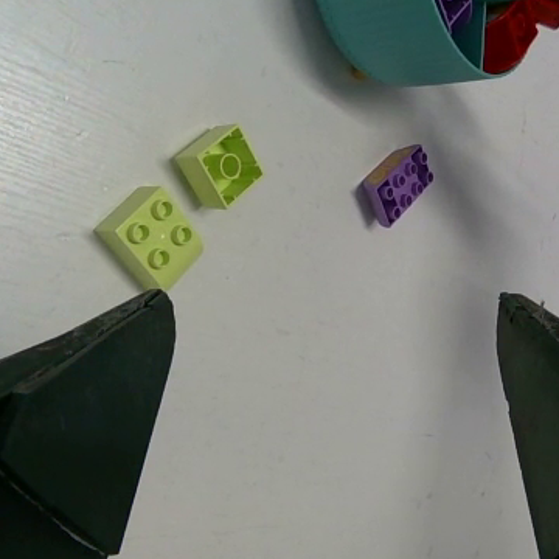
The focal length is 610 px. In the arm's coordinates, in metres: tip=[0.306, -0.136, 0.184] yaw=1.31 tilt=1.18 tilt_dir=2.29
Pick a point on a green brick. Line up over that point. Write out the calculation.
Green brick: pixel (146, 232)
Going straight down, the gripper lands at: (20, 275)
Offset right in the picture ≈ 0.046 m
Offset up in the picture ≈ 0.018 m
Picture right, in the arm's axes = (cos(yaw), sin(yaw)) = (cos(1.31), sin(1.31)) = (0.258, 0.966)
Picture up, in the arm's axes = (-sin(yaw), cos(yaw)) = (-0.966, 0.258)
Move = offset right * picture right + offset up * picture up = 0.046 * (0.258, 0.966) + 0.018 * (-0.966, 0.258) = (-0.006, 0.049) m
Target = tip + move = (0.306, -0.136) + (-0.006, 0.049) = (0.300, -0.087) m
Distance to move = sqrt((-0.006)^2 + 0.049^2) = 0.049 m
Already lined up (within 0.02 m)? 0.049 >= 0.02, so no
